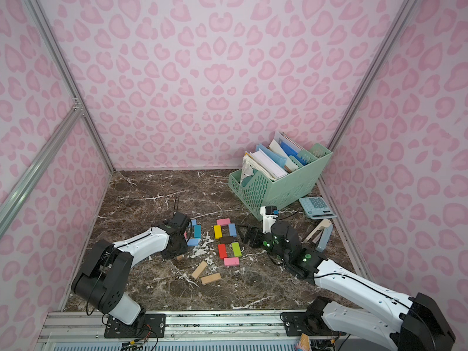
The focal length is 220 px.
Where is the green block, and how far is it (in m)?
(235, 246), 0.923 m
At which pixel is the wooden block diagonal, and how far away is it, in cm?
(196, 274), 85.9 cm
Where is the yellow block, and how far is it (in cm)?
(217, 228), 98.6 cm
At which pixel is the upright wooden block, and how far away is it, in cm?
(213, 277), 84.4 cm
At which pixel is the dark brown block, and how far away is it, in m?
(224, 239), 0.949 m
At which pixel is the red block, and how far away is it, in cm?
(222, 249), 92.2 cm
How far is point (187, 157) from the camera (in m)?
1.225
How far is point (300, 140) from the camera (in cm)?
114.1
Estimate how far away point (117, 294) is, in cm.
46.8
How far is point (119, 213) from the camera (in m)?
1.064
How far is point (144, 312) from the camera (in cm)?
68.0
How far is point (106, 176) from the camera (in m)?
1.235
